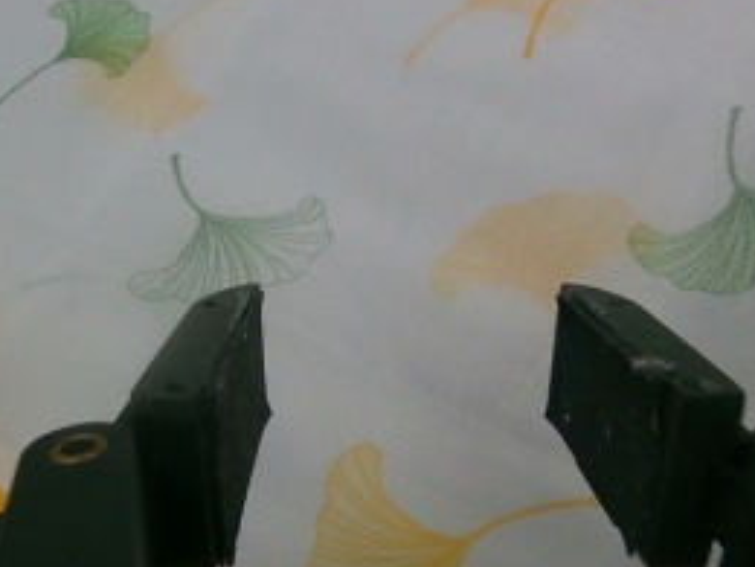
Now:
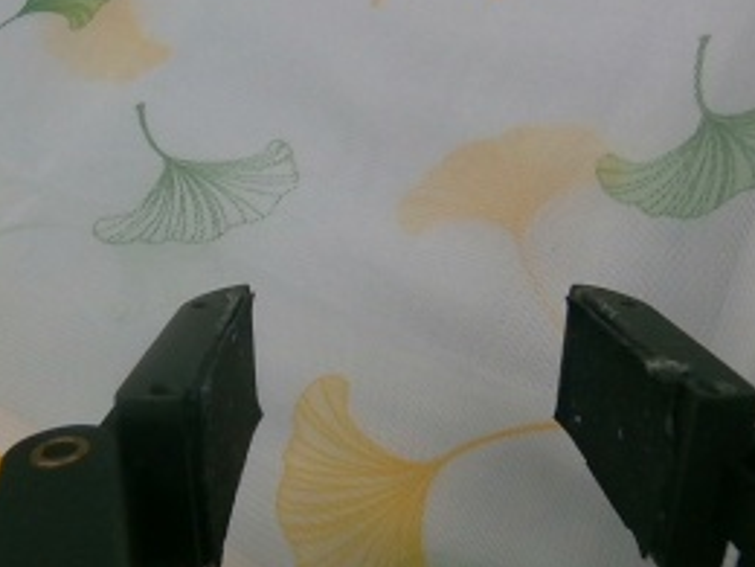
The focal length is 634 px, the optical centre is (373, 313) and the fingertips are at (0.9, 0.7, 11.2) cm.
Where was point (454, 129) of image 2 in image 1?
[486, 192]
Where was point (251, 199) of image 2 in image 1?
[285, 258]
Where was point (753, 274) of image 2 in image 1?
out of view
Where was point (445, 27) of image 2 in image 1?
[478, 88]
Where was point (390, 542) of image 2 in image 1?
out of view
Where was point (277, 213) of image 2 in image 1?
[311, 273]
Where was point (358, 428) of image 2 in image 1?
[391, 499]
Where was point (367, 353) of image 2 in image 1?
[400, 422]
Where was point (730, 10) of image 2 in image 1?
out of view
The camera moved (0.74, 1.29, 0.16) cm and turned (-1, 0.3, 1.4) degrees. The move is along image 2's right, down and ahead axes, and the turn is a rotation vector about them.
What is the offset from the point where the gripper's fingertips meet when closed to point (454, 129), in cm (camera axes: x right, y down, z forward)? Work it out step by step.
Same point in image 1: (486, 192)
Lens distortion: small
With the camera's turn undone = (486, 192) rotated by (1, -0.3, -1.4) degrees = (480, 178)
Parallax in y = 178 - 129 = 49 px
Pixels from centre = 178 - 313 = -135 px
Depth = (focal length * move down - pixels from centre * move ahead) / parallax = (634 * 1.29 - (-135) * 0.16) / 49 = (817.86 - (-21.6)) / 49 = 839.46 / 49 = 17.1 cm
Right of the camera = (x - centre x) * depth / focal length = (454 - 373) * 17.1 / 634 = 2.2 cm
Down from the camera = (y - centre y) * depth / focal length = (129 - 313) * 17.1 / 634 = -5.0 cm
From the fingertips = (right, down, depth) - fingertips = (2.2, -5.0, 17.1) - (0.9, 0.7, 11.2) = (1.3, -5.7, 5.9) cm
Between the fingers? no
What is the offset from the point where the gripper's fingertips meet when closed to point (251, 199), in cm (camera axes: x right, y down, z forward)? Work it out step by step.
Same point in image 1: (285, 258)
Lens distortion: small
With the camera's turn undone = (285, 258) rotated by (1, -0.3, -1.4) degrees = (280, 249)
Parallax in y = 249 - 199 = 50 px
Pixels from centre = 249 - 313 = -64 px
Depth = (focal length * move down - pixels from centre * move ahead) / parallax = (634 * 1.29 - (-64) * 0.16) / 50 = (817.86 - (-10.24)) / 50 = 828.1 / 50 = 16.6 cm
Right of the camera = (x - centre x) * depth / focal length = (251 - 373) * 16.6 / 634 = -3.2 cm
Down from the camera = (y - centre y) * depth / focal length = (199 - 313) * 16.6 / 634 = -3.0 cm
From the fingertips = (right, down, depth) - fingertips = (-3.2, -3.0, 16.6) - (0.9, 0.7, 11.2) = (-4.1, -3.7, 5.4) cm
Between the fingers? no
